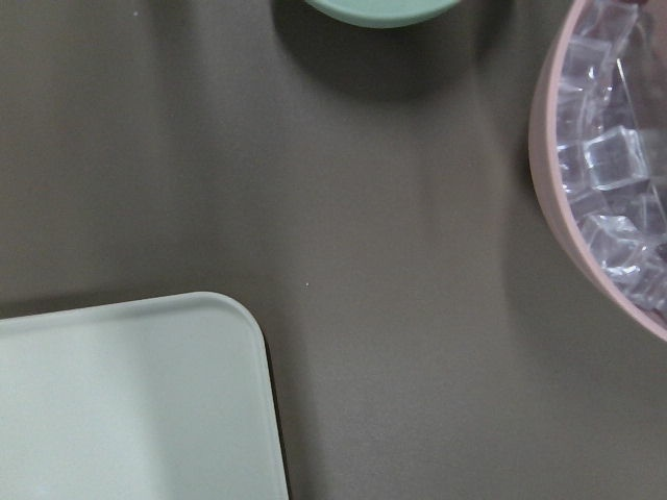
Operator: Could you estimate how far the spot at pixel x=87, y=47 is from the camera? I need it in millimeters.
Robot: Around 279 mm.
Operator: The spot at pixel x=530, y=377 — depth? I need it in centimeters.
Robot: Around 28.5 cm.
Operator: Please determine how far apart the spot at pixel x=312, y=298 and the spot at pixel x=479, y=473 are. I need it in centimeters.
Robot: Around 14.6 cm.
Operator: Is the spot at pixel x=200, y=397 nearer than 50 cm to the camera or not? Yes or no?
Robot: Yes.
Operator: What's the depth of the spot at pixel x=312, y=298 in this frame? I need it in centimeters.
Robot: Around 28.5 cm.
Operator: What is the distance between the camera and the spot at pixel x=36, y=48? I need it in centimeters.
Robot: Around 28.0 cm.
